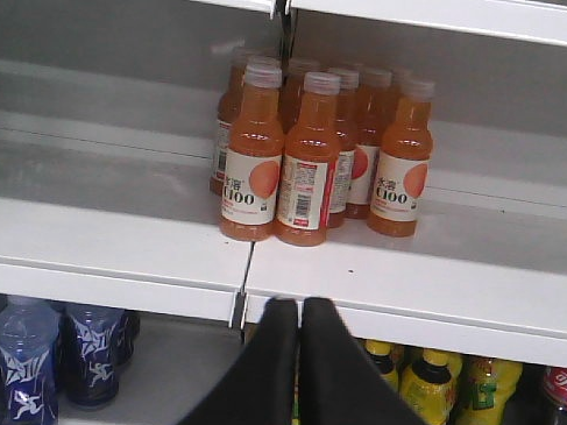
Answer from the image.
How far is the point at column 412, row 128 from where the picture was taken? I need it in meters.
0.698
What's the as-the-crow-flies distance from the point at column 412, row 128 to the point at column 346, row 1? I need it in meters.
0.273
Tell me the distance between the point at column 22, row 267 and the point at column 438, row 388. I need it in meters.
0.471
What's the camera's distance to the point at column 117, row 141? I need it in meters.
0.873
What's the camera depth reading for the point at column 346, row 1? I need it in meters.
0.455
